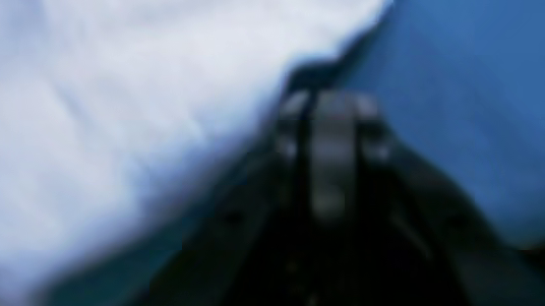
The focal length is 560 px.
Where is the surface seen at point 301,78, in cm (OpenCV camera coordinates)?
(1.5, -3.5, 26.5)

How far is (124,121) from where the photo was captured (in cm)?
27.8

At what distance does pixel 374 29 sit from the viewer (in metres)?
0.261

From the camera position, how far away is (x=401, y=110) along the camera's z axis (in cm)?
24.6

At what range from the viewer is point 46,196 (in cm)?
27.9

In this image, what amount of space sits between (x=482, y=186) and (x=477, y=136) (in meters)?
0.021

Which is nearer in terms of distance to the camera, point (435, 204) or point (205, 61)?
point (435, 204)

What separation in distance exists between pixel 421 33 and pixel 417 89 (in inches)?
1.09

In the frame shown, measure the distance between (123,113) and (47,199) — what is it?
0.054m

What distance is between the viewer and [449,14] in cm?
24.7

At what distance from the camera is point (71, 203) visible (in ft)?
0.909

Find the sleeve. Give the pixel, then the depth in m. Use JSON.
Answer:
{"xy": [0, 27], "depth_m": 0.342}

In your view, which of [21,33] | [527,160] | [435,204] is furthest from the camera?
[21,33]

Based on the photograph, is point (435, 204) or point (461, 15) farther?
point (461, 15)

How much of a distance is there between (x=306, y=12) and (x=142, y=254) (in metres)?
0.143

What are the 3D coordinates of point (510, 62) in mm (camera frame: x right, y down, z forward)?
(104, -39, 231)

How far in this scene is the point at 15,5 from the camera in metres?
0.341

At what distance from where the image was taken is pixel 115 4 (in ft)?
1.028
